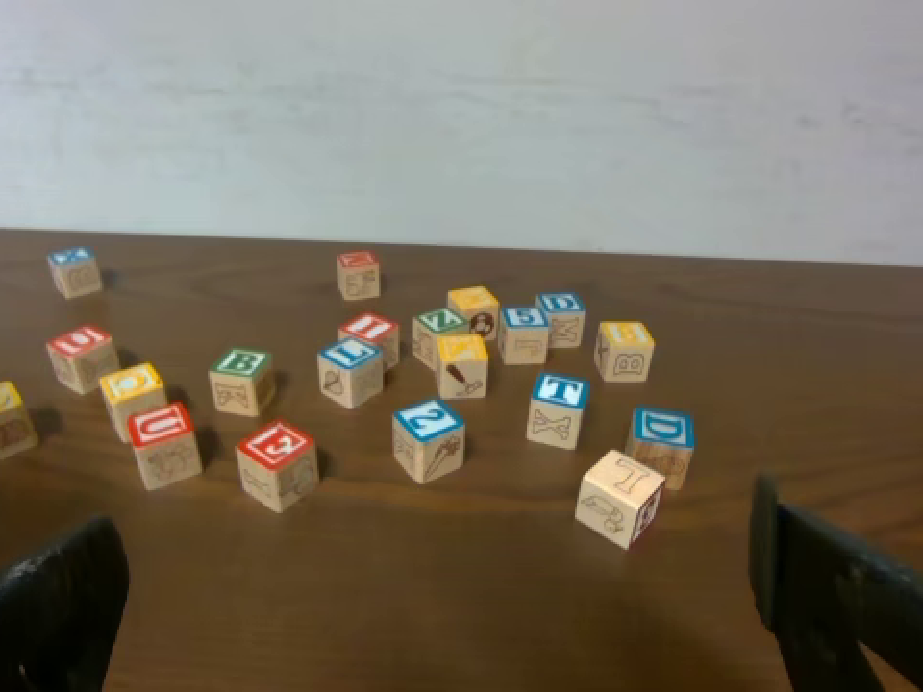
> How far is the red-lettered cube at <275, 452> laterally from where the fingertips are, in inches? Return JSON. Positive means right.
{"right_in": -3.1}
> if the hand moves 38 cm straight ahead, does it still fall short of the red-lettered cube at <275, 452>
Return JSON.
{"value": false}
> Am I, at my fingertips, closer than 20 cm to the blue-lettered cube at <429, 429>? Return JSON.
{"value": false}
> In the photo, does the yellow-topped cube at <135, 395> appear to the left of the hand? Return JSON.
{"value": true}
